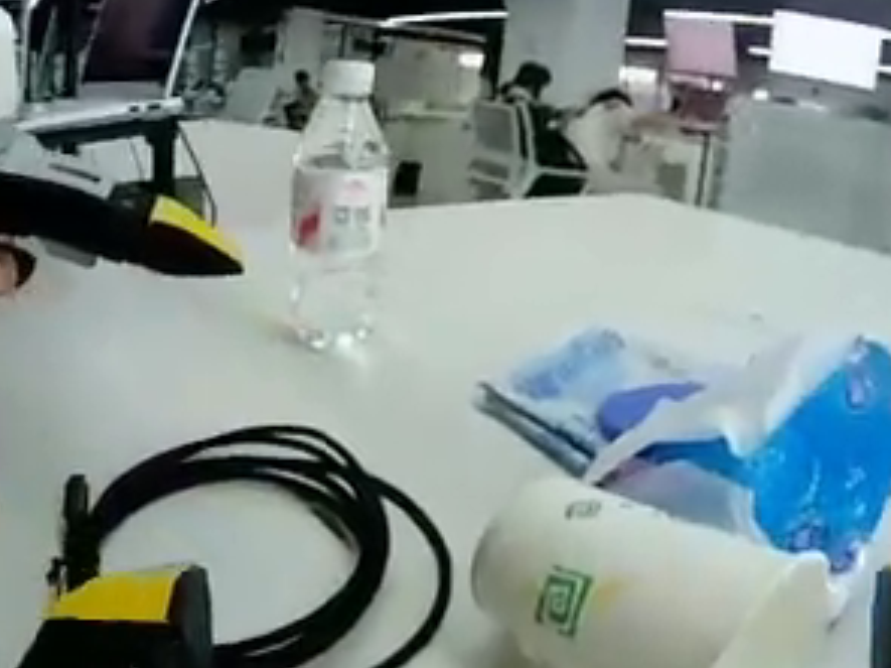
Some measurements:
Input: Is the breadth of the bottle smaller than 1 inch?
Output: No
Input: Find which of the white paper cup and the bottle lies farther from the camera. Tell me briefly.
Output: The bottle is further.
